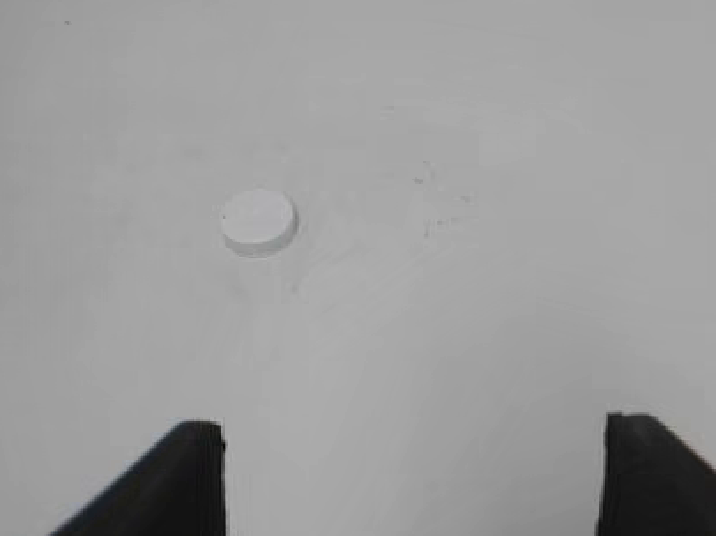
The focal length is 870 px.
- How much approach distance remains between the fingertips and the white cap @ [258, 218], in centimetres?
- 34.1 cm
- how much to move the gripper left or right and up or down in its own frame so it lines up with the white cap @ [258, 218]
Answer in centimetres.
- Left 7.9 cm, then down 7.8 cm
